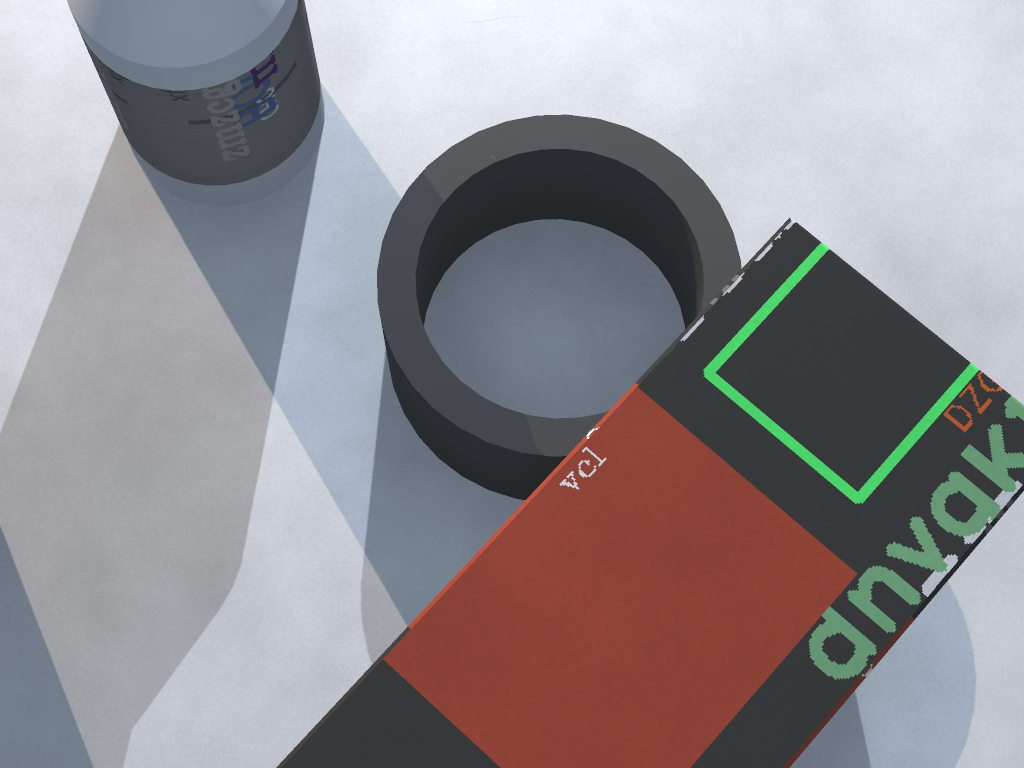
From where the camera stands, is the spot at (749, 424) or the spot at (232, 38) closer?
the spot at (749, 424)
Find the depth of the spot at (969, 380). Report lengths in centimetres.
It's 30.9cm away.
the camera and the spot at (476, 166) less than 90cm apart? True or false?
True
